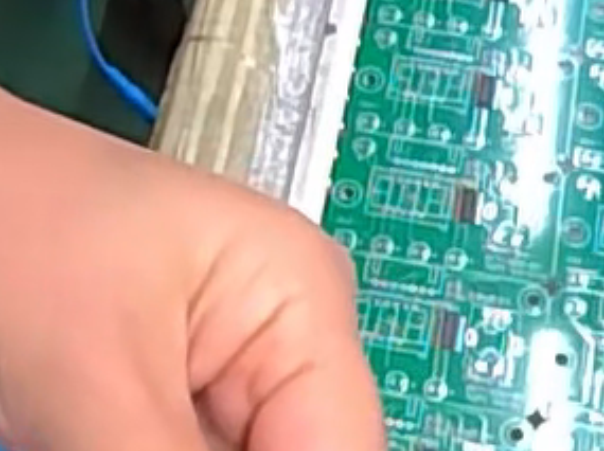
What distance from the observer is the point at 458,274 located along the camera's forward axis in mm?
336

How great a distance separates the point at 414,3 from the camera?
372mm

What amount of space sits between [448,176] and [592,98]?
0.050 m

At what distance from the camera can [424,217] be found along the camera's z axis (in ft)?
1.126

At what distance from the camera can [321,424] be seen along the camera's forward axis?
0.641 ft

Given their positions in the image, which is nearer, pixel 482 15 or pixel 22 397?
pixel 22 397

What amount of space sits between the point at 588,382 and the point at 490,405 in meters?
0.026

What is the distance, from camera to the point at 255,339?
20.1cm

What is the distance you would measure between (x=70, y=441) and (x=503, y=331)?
164 mm

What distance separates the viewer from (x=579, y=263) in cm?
33.8

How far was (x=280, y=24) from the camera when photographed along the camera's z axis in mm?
357

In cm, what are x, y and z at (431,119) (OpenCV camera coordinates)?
(3.6, -3.0, 35.6)

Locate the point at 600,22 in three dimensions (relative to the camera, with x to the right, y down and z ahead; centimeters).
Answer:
(8.8, -6.0, 37.1)

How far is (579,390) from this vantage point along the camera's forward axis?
0.322 m

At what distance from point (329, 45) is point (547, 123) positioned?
6.6 centimetres

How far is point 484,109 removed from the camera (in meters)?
0.357

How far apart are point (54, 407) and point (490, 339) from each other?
0.531 ft

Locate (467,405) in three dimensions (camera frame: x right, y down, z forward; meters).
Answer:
(0.042, 0.046, 0.320)
